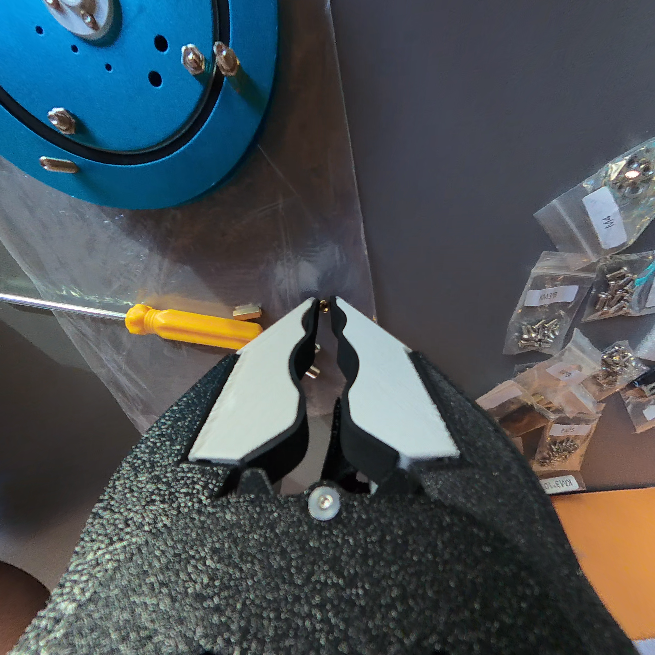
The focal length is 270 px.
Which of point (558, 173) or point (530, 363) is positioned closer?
point (558, 173)

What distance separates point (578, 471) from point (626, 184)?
0.22 m

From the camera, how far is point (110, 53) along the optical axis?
9.1 centimetres

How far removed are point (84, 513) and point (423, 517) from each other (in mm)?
308

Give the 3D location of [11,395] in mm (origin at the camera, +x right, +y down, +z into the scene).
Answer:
(-202, 44, 176)

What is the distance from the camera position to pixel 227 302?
155 mm

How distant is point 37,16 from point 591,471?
15.92 inches

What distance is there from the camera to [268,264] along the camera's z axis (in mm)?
147

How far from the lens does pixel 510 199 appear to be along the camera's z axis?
138 mm

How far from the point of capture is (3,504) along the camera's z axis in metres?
0.22

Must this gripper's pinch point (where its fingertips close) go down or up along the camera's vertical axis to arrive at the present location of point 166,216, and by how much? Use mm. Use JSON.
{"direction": "up", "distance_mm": 39}

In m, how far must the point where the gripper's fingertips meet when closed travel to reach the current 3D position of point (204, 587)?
0.12

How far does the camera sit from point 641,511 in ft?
0.72

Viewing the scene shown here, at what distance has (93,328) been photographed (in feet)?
0.52

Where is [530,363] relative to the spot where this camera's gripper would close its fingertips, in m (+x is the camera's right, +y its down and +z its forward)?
(0.134, 0.039, 0.027)

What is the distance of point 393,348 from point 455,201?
3.56 inches

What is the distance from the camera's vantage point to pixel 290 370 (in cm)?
8.8

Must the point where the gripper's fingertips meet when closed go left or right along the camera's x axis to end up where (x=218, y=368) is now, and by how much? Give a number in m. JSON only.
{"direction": "left", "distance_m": 0.034}

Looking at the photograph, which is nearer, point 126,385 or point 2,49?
point 2,49

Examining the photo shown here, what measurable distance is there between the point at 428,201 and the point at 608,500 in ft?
0.96

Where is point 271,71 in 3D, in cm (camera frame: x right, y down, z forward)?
(-1.9, -8.9, 9.5)

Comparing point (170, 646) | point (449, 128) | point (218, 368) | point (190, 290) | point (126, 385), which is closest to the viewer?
point (170, 646)

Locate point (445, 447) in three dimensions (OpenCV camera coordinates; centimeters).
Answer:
(2.8, 2.8, 6.5)

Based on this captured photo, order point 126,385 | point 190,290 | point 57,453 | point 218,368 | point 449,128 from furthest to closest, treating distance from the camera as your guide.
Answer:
point 57,453
point 126,385
point 190,290
point 449,128
point 218,368

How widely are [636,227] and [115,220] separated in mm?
258

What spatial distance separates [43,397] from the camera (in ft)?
0.58

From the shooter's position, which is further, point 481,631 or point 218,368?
point 218,368
